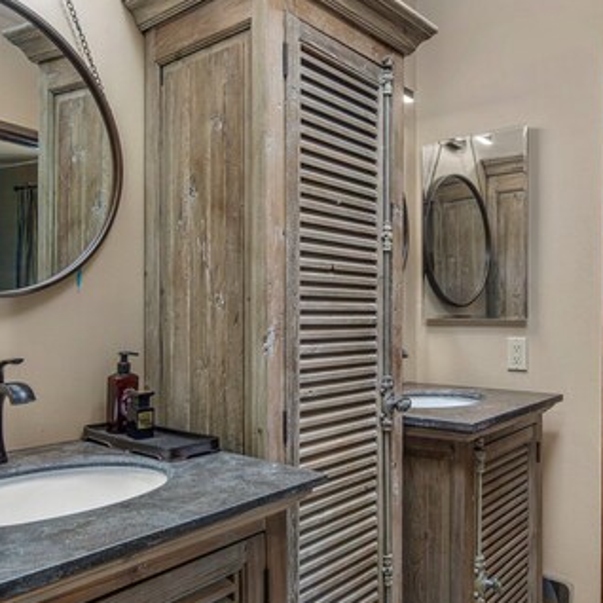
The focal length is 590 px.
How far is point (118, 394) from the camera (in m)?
1.35
